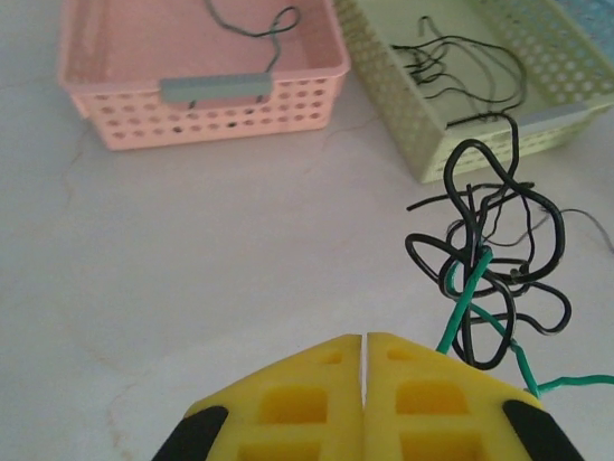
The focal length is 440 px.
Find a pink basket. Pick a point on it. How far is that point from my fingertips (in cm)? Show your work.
Where the fingertips would meet: at (365, 356), depth ≈ 9.4 cm
Pink basket: at (168, 99), depth ≈ 31.0 cm
Ahead = object depth - fingertip depth = 31.0 - 9.4 = 21.6 cm
Right of the fingertips ≈ -13.6 cm
Down from the fingertips ≈ -10.1 cm
Distance = sqrt(ahead^2 + right^2 + down^2) = sqrt(21.6^2 + (-13.6)^2 + (-10.1)^2) = 27.5 cm
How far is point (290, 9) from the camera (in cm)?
48.7
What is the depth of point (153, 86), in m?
0.305
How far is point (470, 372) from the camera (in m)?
0.073
